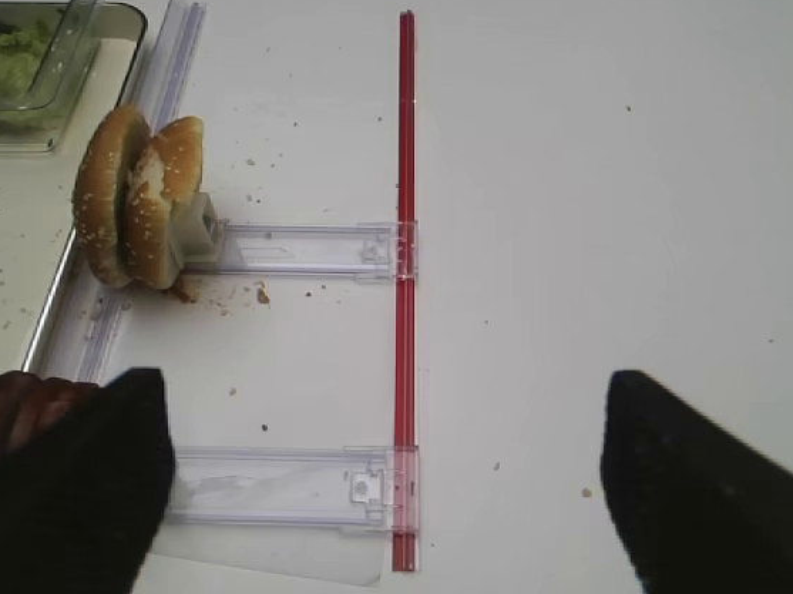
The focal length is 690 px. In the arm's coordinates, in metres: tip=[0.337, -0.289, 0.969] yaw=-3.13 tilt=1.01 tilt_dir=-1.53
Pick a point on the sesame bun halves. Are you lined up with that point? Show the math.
Sesame bun halves: at (140, 202)
Going straight down, the gripper lands: below the picture
Error right in the picture ≈ -0.122 m
Error up in the picture ≈ 0.162 m
Picture right, in the arm's axes = (cos(yaw), sin(yaw)) = (cos(-3.13), sin(-3.13)) = (-1.000, -0.012)
Picture up, in the arm's axes = (-sin(yaw), cos(yaw)) = (0.012, -1.000)
Move = error right * picture right + error up * picture up = -0.122 * (-1.000, -0.012) + 0.162 * (0.012, -1.000) = (0.124, -0.161) m
Target = tip + move = (0.337, -0.289) + (0.124, -0.161) = (0.461, -0.450) m
Distance to move = sqrt(0.124^2 + (-0.161)^2) = 0.203 m
Lined up (within 0.02 m)? 0.203 >= 0.02, so no
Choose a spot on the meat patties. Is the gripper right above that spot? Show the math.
Meat patties: at (14, 415)
Going straight down, the gripper lands: below the picture
Error right in the picture ≈ -0.151 m
Error up in the picture ≈ 0.061 m
Picture right, in the arm's axes = (cos(yaw), sin(yaw)) = (cos(-3.13), sin(-3.13)) = (-1.000, -0.012)
Picture up, in the arm's axes = (-sin(yaw), cos(yaw)) = (0.012, -1.000)
Move = error right * picture right + error up * picture up = -0.151 * (-1.000, -0.012) + 0.061 * (0.012, -1.000) = (0.152, -0.059) m
Target = tip + move = (0.337, -0.289) + (0.152, -0.059) = (0.489, -0.348) m
Distance to move = sqrt(0.152^2 + (-0.059)^2) = 0.163 m
Lined up (within 0.02 m)? 0.163 >= 0.02, so no
